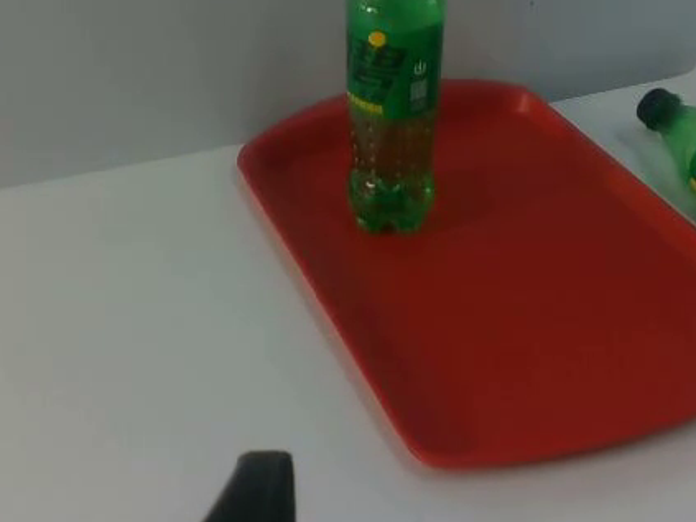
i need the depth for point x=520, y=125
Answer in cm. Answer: 80.0 cm.
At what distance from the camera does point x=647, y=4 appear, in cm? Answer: 82.8 cm.
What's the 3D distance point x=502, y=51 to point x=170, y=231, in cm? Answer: 30.8 cm.
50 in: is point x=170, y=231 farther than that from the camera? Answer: No.
